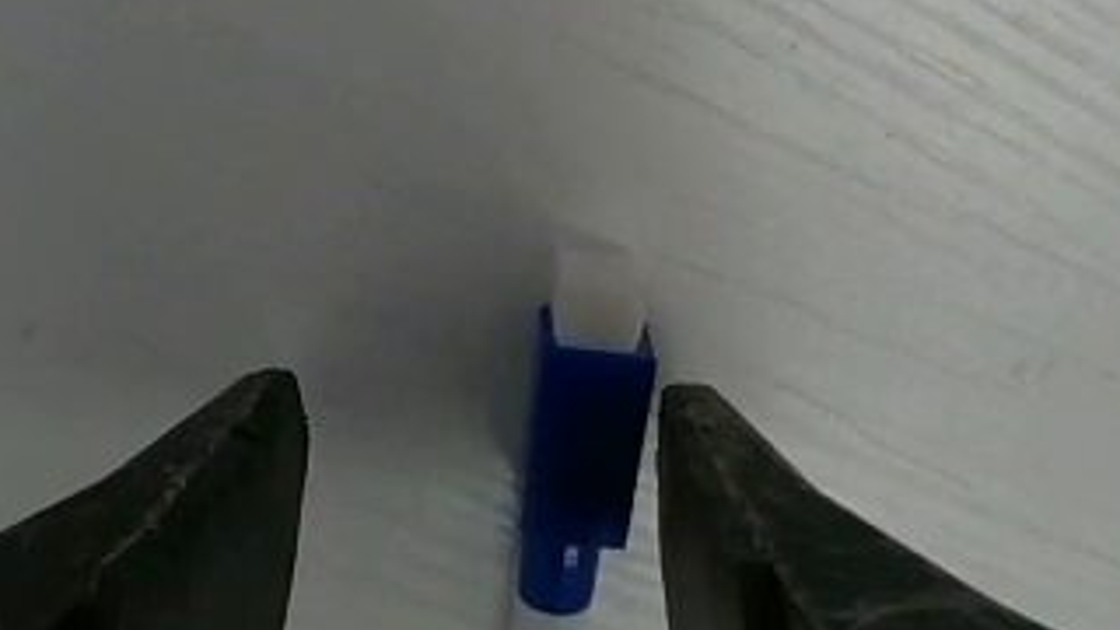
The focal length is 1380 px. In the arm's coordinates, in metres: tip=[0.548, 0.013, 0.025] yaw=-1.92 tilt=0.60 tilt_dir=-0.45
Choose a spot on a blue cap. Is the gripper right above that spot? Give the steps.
Blue cap: at (593, 393)
Going straight down, the gripper lands at: (473, 395)
Error right in the picture ≈ 0.013 m
Error up in the picture ≈ 0.004 m
Picture right, in the arm's axes = (cos(yaw), sin(yaw)) = (cos(-1.92), sin(-1.92)) = (-0.342, -0.940)
Picture up, in the arm's axes = (-sin(yaw), cos(yaw)) = (0.940, -0.342)
Move = error right × picture right + error up × picture up = 0.013 × (-0.342, -0.940) + 0.004 × (0.940, -0.342) = (-0.001, -0.014) m
Goal = tip + move = (0.548, 0.013) + (-0.001, -0.014) = (0.547, -0.001) m
Length of the move = √((-0.001)² + (-0.014)²) = 0.014 m
Lined up (within 0.02 m)? 0.014 < 0.02, so yes
